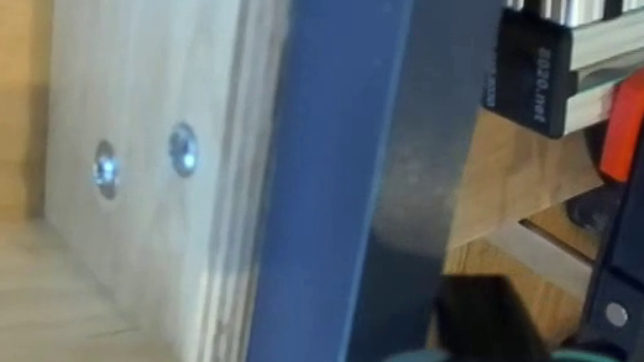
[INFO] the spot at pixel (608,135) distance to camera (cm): 31
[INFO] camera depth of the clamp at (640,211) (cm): 32
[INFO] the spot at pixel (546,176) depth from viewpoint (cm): 36
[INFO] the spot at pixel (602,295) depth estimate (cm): 33
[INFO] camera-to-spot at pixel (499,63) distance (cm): 31
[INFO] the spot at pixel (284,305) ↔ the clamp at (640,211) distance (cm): 19
